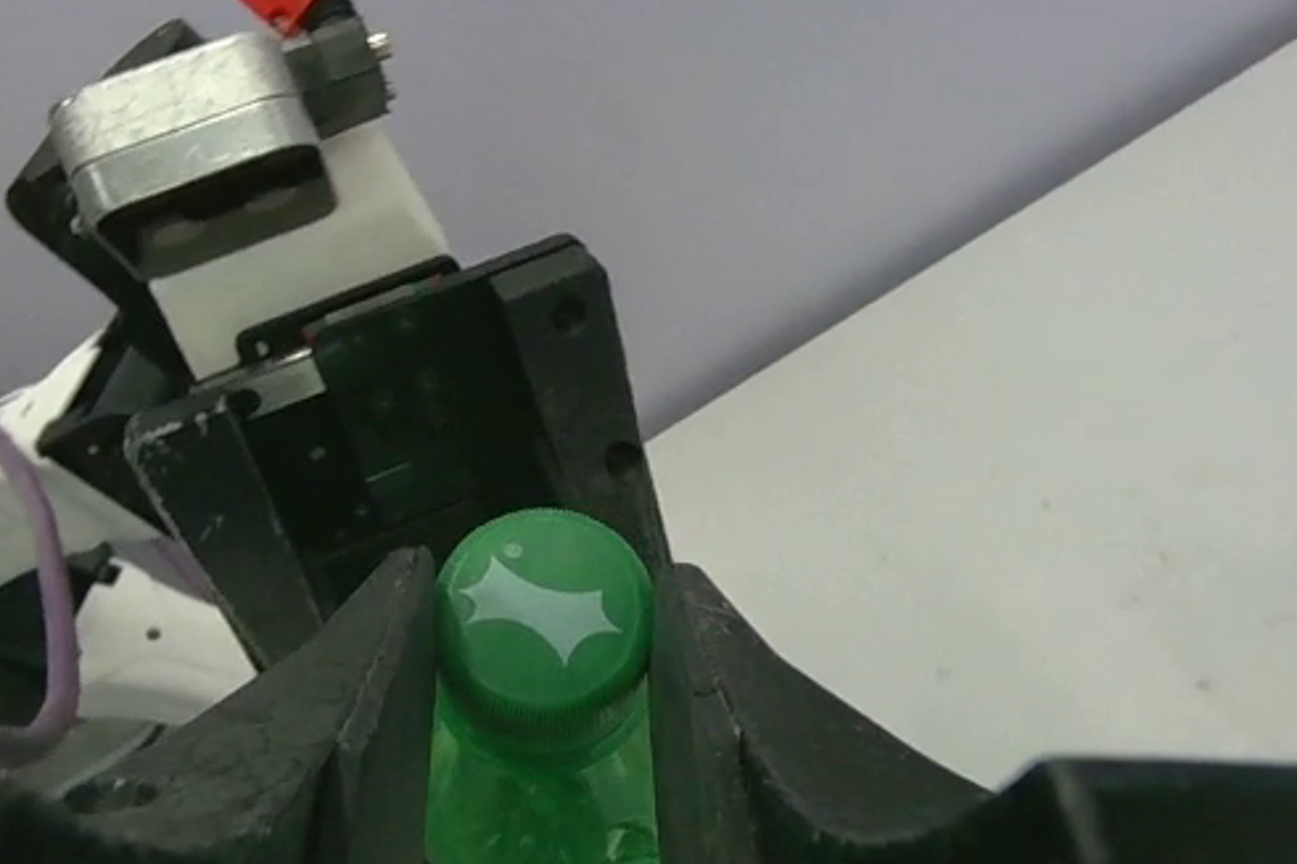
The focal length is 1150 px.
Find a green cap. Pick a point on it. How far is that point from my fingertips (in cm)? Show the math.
Where the fingertips would meet: at (544, 580), depth ≈ 14.9 cm
Green cap: at (540, 585), depth ≈ 13.7 cm
Ahead = object depth - fingertip depth = 13.7 - 14.9 = -1.2 cm
Right of the fingertips ≈ 0.0 cm
Down from the fingertips ≈ -0.1 cm
Total distance = sqrt(ahead^2 + right^2 + down^2) = sqrt((-1.2)^2 + 0.0^2 + (-0.1)^2) = 1.2 cm
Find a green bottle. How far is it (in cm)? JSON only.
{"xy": [540, 759], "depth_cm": 14.5}
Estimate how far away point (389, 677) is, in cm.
10.1
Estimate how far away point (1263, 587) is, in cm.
57.5
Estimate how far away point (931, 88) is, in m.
0.755
